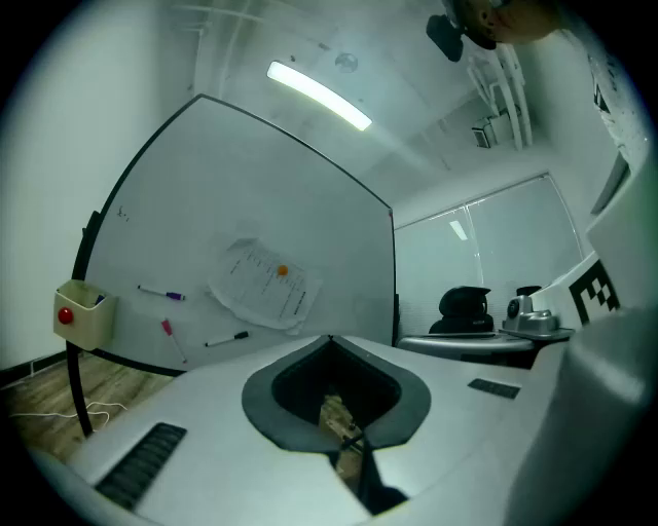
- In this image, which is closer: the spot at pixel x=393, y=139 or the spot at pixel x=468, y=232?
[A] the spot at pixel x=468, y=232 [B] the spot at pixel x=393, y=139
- [A]
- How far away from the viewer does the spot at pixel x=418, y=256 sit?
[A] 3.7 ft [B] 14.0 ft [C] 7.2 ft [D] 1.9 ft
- [C]
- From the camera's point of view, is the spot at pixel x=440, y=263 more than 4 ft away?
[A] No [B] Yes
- [B]
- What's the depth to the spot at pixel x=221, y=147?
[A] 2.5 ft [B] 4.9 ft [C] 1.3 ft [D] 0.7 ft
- [C]
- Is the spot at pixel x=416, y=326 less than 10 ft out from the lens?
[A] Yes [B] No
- [A]
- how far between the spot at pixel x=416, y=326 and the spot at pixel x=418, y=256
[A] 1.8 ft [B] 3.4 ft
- [B]
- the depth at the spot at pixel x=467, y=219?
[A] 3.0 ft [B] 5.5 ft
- [B]
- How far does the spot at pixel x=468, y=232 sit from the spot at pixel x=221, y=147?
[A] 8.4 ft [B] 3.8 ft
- [A]
